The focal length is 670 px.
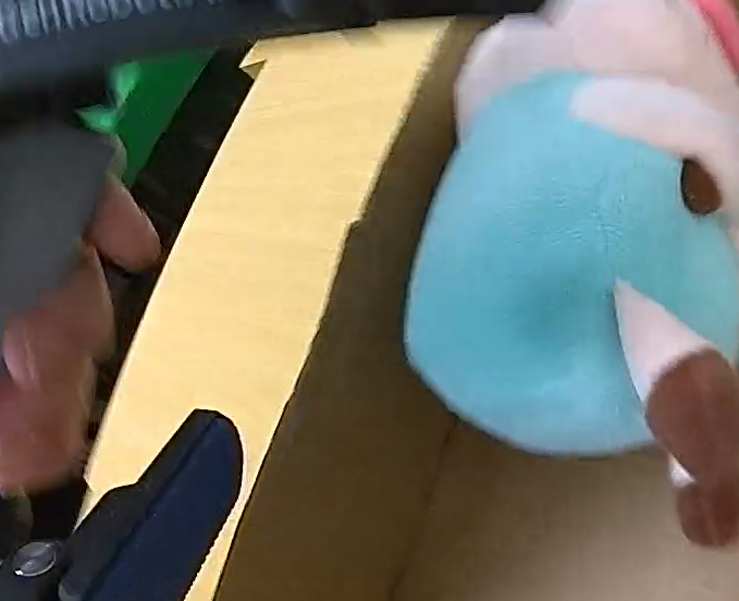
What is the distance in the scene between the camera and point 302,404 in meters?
0.19

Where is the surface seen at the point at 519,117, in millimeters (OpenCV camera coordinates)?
(36, -45, 157)

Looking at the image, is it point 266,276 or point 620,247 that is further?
point 266,276

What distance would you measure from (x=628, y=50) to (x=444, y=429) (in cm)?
14.4

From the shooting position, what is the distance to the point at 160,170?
0.99m

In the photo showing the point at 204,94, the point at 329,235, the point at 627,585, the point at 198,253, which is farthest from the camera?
the point at 204,94

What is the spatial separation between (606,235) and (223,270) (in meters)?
0.33

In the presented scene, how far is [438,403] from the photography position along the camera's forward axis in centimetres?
23.1

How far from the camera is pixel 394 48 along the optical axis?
407 mm

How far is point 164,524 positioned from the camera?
0.298 feet

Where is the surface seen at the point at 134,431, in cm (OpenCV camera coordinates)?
(-16.3, 9.1, 43.2)

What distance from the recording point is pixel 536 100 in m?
0.16

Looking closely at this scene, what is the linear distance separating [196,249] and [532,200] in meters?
0.36

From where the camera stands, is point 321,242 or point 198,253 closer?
point 321,242

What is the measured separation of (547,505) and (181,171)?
92.2 centimetres

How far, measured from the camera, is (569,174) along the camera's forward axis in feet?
0.46

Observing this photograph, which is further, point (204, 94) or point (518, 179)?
point (204, 94)

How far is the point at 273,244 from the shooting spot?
0.40m

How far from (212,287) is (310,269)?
0.318ft

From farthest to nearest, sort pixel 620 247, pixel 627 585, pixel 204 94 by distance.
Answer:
pixel 204 94 > pixel 627 585 > pixel 620 247

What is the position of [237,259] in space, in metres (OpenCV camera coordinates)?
(-0.085, -0.024, 0.423)

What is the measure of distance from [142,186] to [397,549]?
0.87 m

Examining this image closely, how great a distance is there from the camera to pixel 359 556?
0.21 m
